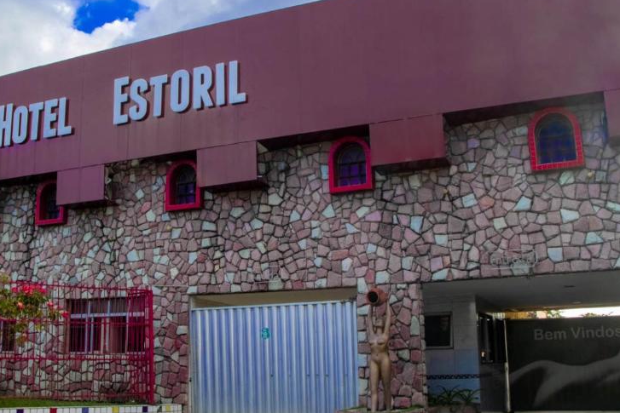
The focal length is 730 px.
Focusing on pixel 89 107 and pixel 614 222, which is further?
pixel 89 107

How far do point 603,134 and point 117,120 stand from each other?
8477mm

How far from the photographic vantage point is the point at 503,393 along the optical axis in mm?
18472

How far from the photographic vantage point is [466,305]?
14.7 metres

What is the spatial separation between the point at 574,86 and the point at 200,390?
25.9ft

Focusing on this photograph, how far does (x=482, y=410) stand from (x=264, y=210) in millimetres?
7556

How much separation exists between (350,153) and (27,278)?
718 cm

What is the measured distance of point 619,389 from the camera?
18486 millimetres

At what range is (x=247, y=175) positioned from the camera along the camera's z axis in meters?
12.4

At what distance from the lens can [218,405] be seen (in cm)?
1265

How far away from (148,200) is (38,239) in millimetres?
2764

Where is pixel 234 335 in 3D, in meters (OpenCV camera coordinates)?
(-1.32, 2.27, 12.68)

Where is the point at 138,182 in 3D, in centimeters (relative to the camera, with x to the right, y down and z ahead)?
(-331, -46, 1384)

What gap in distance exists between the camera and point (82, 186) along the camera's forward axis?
13.8 meters

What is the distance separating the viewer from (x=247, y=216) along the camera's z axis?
42.0 ft

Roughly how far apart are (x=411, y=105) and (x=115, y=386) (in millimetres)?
7244

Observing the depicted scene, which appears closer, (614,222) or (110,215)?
(614,222)

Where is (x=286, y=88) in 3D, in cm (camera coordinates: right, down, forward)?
(-40, -202, 1242)

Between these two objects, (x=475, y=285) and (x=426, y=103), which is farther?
(x=475, y=285)

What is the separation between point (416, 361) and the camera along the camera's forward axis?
11.4m

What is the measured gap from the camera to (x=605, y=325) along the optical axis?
1898 cm
